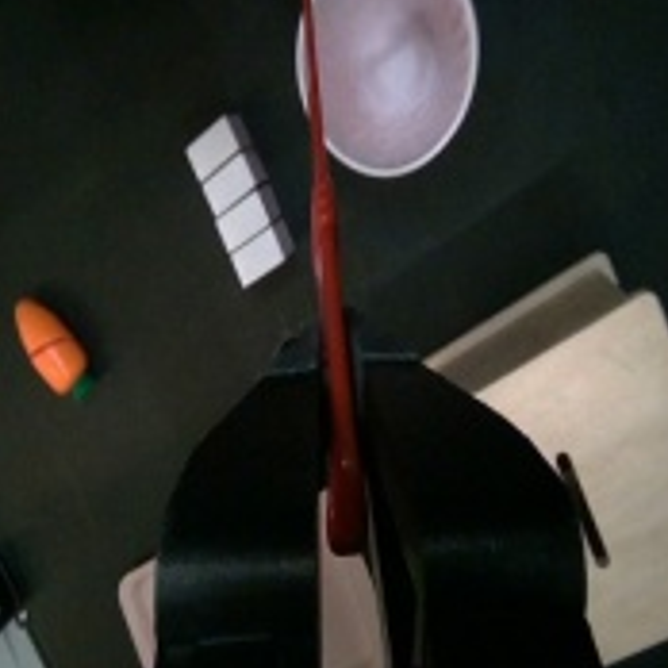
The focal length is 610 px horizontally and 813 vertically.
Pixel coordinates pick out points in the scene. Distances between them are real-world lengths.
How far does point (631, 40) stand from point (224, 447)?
42.2 cm

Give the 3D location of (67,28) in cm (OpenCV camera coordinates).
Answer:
(-21.7, -18.6, 46.6)

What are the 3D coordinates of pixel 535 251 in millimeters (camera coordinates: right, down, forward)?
(148, -46, 450)

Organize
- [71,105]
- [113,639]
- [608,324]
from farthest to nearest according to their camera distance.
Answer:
[113,639] > [71,105] > [608,324]

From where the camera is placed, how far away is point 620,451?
361 mm

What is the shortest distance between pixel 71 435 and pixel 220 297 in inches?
7.06

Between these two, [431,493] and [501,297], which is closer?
[431,493]

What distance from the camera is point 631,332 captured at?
34.6cm

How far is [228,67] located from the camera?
1.491 feet

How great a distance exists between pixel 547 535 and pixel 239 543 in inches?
1.47

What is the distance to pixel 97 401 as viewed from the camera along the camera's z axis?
53.2 centimetres

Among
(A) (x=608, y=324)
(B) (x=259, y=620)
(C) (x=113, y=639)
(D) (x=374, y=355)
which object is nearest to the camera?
(B) (x=259, y=620)

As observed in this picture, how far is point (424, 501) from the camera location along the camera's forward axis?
0.081 meters

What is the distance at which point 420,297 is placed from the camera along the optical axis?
47.1 centimetres

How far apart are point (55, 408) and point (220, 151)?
0.251 metres

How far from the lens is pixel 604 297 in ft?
1.249

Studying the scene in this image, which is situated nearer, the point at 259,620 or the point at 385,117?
the point at 259,620

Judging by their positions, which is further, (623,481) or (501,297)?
(501,297)

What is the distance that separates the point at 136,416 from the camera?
20.82 inches

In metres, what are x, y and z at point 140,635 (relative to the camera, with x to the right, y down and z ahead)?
(-0.179, 0.208, 0.563)

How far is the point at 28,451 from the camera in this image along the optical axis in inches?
21.81

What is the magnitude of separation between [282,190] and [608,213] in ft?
0.789
